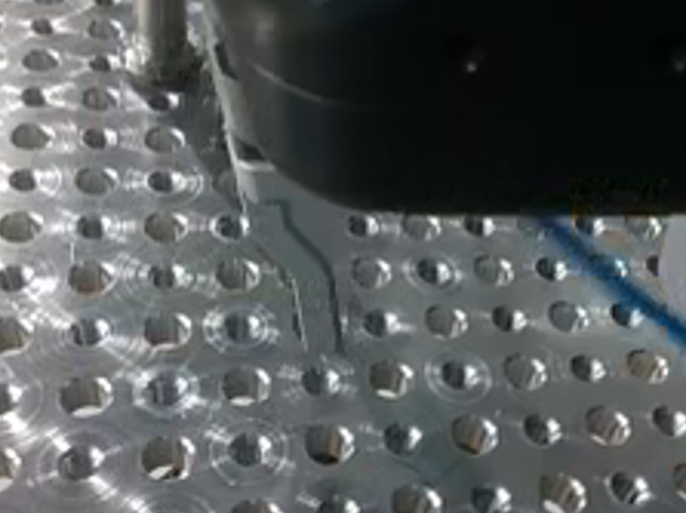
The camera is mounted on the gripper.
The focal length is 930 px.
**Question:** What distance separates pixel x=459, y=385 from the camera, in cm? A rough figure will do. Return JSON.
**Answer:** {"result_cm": 19}

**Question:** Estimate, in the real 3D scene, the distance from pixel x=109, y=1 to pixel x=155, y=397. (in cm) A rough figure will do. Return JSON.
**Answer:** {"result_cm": 13}

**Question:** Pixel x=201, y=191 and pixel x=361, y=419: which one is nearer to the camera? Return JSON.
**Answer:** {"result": "pixel x=361, y=419"}

